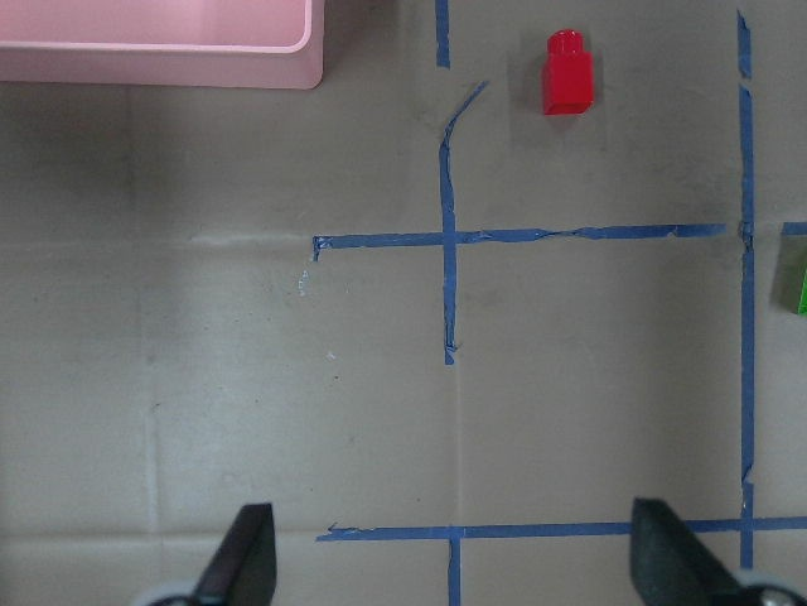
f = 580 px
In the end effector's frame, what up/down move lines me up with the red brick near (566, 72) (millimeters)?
up 203 mm
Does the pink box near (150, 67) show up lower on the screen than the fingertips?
no
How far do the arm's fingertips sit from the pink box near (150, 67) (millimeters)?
approximately 386 mm
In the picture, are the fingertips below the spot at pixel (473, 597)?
no
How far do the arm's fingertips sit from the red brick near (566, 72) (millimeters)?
approximately 372 mm
